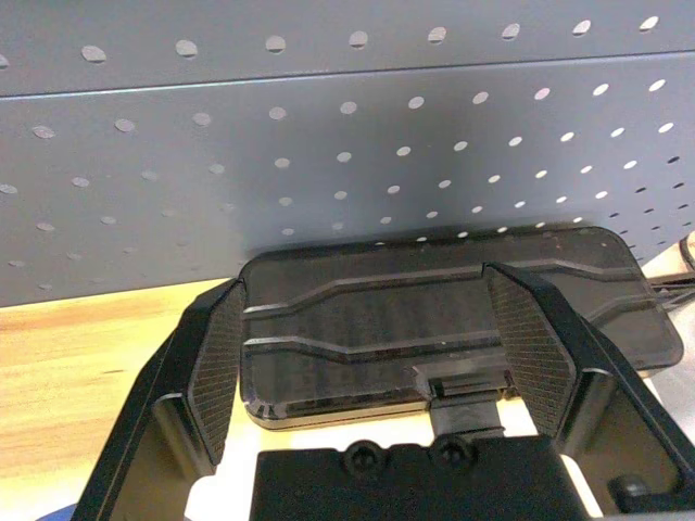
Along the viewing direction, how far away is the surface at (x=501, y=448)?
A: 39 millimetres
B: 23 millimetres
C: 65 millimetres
C
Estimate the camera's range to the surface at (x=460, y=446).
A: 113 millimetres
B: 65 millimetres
B
